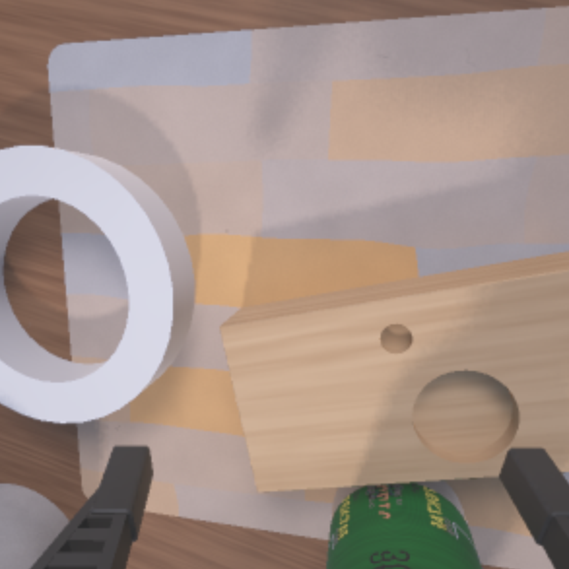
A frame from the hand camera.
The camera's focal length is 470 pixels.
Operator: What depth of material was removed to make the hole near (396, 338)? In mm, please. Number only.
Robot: 5
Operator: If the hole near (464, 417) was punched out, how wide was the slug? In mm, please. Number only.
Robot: 32
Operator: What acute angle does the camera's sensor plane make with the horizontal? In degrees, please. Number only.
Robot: 13
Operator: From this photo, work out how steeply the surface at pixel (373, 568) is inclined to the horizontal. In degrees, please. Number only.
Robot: 90
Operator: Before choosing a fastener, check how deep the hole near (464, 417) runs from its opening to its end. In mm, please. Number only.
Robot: 7
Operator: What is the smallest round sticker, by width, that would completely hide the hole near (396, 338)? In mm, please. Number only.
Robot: 10
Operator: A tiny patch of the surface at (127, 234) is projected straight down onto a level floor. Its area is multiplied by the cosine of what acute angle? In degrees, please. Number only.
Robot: 0
